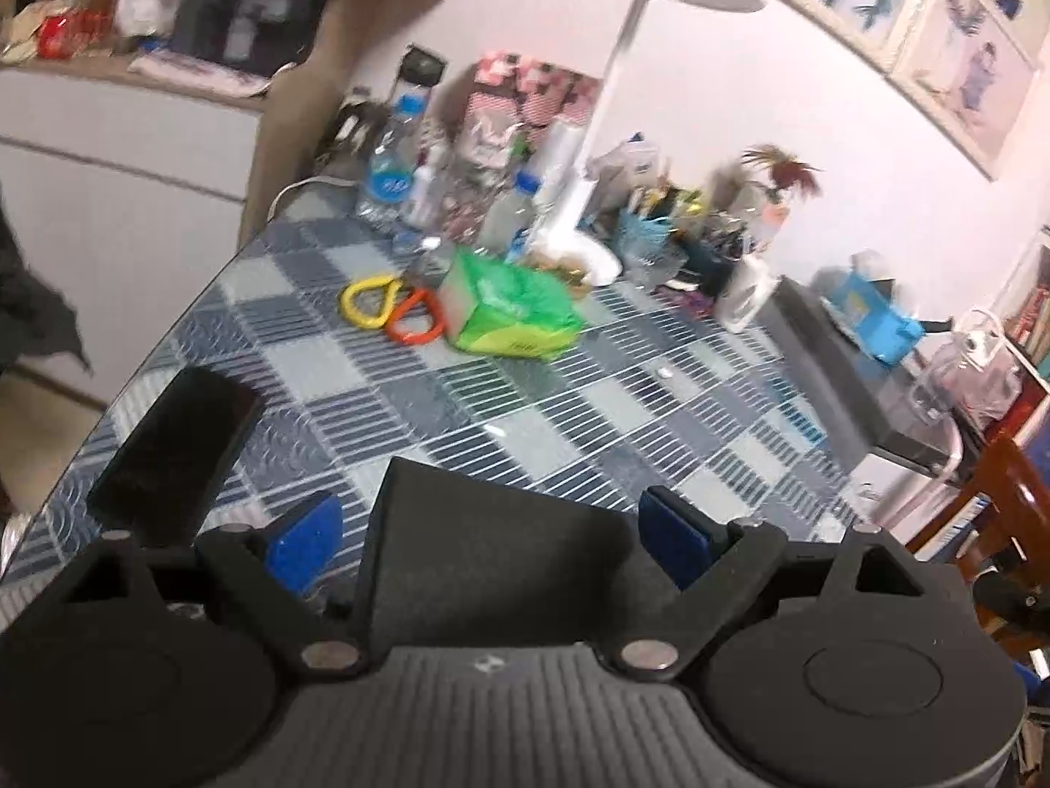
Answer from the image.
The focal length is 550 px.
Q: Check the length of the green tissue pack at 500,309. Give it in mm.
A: Approximately 153 mm.
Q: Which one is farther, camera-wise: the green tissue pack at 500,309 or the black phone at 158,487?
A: The green tissue pack.
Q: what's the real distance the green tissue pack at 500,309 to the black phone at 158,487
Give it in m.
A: Approximately 0.348 m.
